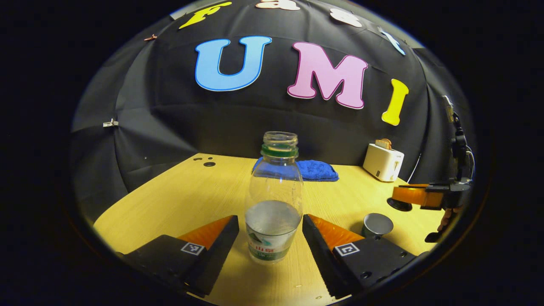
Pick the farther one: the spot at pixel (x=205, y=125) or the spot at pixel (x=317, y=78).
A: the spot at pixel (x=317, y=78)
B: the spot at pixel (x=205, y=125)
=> B
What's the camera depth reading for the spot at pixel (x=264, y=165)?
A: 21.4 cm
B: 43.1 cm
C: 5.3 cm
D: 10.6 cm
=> D
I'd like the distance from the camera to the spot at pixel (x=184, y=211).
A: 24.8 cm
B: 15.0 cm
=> A
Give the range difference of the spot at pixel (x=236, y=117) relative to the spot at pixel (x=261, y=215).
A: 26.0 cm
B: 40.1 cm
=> B
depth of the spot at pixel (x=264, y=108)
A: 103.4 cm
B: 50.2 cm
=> B
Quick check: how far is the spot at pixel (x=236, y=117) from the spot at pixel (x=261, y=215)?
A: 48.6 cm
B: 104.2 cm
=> A
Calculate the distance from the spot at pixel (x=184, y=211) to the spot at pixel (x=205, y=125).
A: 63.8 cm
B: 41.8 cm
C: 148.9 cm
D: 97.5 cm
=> B
